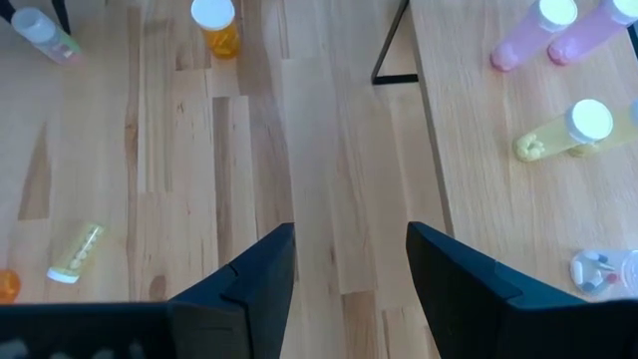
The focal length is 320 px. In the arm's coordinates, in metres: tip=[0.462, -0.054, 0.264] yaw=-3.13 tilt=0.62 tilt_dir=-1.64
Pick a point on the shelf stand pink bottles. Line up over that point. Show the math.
Shelf stand pink bottles: pixel (524, 34)
Where the gripper would land: (320, 257)
Error right in the picture ≈ 0.136 m
Error up in the picture ≈ 0.151 m
Picture right, in the arm's axes = (cos(yaw), sin(yaw)) = (cos(-3.13), sin(-3.13)) = (-1.000, -0.012)
Picture up, in the arm's axes = (-sin(yaw), cos(yaw)) = (0.012, -1.000)
Move = error right × picture right + error up × picture up = 0.136 × (-1.000, -0.012) + 0.151 × (0.012, -1.000) = (-0.134, -0.153) m
Goal = tip + move = (0.462, -0.054) + (-0.134, -0.153) = (0.328, -0.207) m
Length of the move = √((-0.134)² + (-0.153)²) = 0.203 m
Lined up before moving (within 0.02 m)? 0.203 ≥ 0.02, so no
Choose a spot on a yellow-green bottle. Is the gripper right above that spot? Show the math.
Yellow-green bottle: pixel (563, 129)
Where the gripper would land: (320, 257)
Error right in the picture ≈ 0.144 m
Error up in the picture ≈ 0.074 m
Picture right, in the arm's axes = (cos(yaw), sin(yaw)) = (cos(-3.13), sin(-3.13)) = (-1.000, -0.012)
Picture up, in the arm's axes = (-sin(yaw), cos(yaw)) = (0.012, -1.000)
Move = error right × picture right + error up × picture up = 0.144 × (-1.000, -0.012) + 0.074 × (0.012, -1.000) = (-0.143, -0.076) m
Goal = tip + move = (0.462, -0.054) + (-0.143, -0.076) = (0.319, -0.130) m
Length of the move = √((-0.143)² + (-0.076)²) = 0.162 m
Lined up (within 0.02 m)? 0.162 ≥ 0.02, so no
